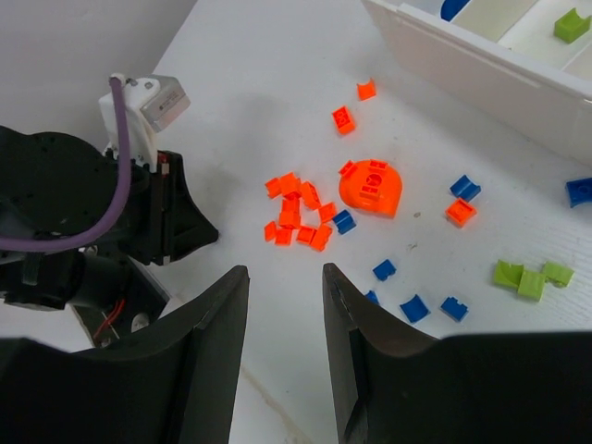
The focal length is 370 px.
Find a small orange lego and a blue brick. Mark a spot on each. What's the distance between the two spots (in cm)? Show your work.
Small orange lego: at (461, 210), depth ≈ 27.7 cm
Blue brick: at (457, 310), depth ≈ 25.6 cm
Offset across the image ≈ 7.2 cm
Depth offset = 27.7 − 25.6 = 2.1 cm
Total distance = √(offset across the image² + depth offset²) = √(7.2² + 2.1²) = 7.5 cm
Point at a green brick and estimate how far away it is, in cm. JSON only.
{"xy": [560, 275], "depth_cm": 23.3}
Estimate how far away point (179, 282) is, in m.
0.416
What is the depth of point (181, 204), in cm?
33.6
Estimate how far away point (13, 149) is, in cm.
17.5
